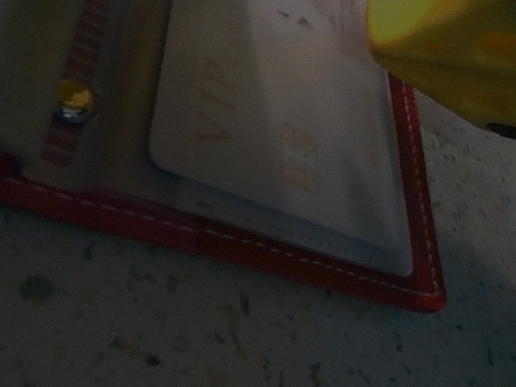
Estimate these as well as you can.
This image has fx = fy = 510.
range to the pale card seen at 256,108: 8 centimetres
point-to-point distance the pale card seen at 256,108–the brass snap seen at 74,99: 3 centimetres
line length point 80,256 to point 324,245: 4 centimetres
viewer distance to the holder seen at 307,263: 9 centimetres
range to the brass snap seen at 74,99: 7 centimetres
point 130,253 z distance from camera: 7 centimetres
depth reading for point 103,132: 7 centimetres
